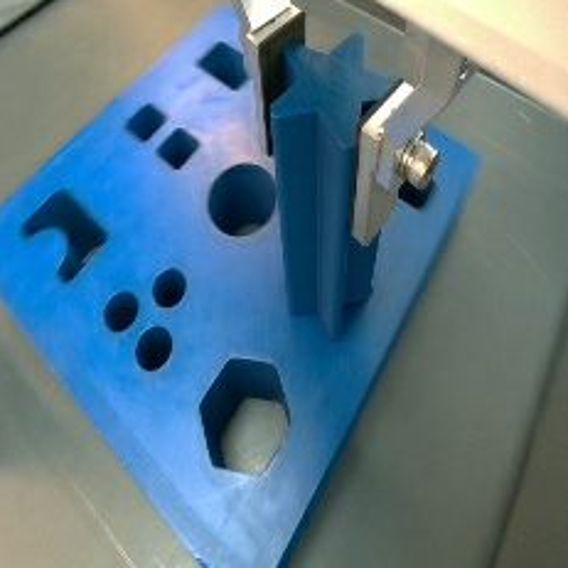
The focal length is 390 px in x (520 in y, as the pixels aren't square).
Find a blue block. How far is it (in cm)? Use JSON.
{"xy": [143, 261], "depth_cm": 21.7}
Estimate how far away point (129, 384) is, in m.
0.19
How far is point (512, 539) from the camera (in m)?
0.19
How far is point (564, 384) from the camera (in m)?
0.22
